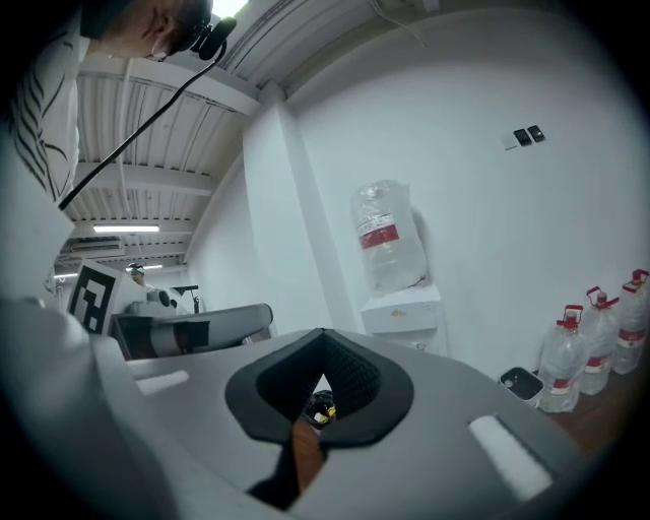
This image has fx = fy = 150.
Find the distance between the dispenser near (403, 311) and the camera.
roughly 476 mm
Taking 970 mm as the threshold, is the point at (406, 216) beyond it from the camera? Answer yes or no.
no
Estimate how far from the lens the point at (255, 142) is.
roughly 1064 mm
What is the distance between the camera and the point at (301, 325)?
roughly 875 mm
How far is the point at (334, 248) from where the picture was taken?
roughly 970 mm
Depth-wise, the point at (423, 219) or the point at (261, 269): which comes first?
the point at (423, 219)
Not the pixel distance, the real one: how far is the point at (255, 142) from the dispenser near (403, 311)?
roughly 1571 mm
